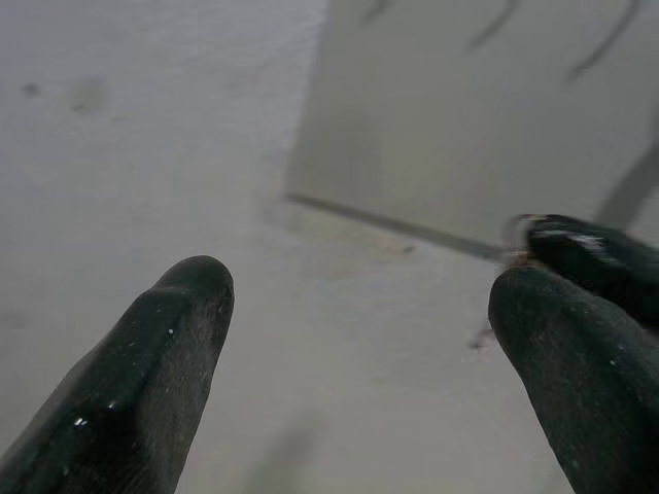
Between the spot at pixel (x=191, y=163) and the spot at pixel (x=105, y=345), the one that lies farther from the camera is the spot at pixel (x=191, y=163).
The camera's distance to the spot at pixel (x=57, y=136) comes out to 278 mm.
Of the spot at pixel (x=188, y=193) and the spot at pixel (x=361, y=400), the one in front from the camera's view is the spot at pixel (x=188, y=193).
Between the spot at pixel (x=188, y=193) and the spot at pixel (x=127, y=153), the distance is 48 mm.
